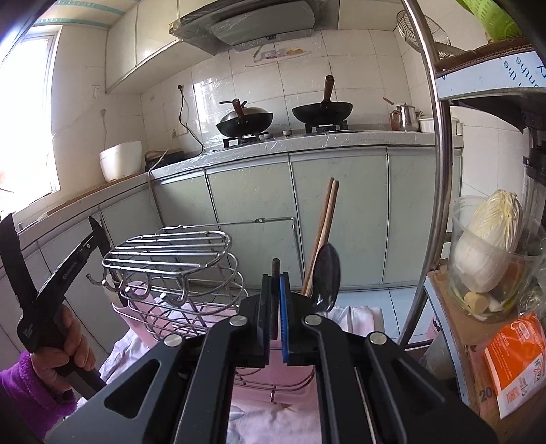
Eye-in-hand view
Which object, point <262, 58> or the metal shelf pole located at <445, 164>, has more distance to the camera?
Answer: point <262, 58>
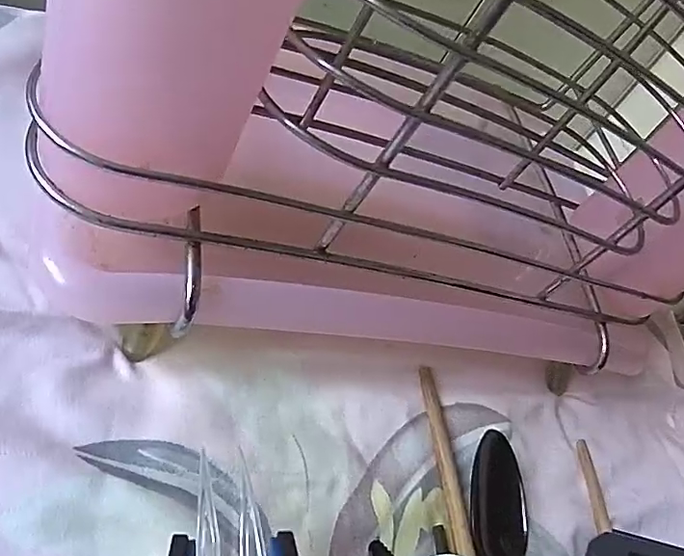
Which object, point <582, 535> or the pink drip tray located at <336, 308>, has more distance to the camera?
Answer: point <582, 535>
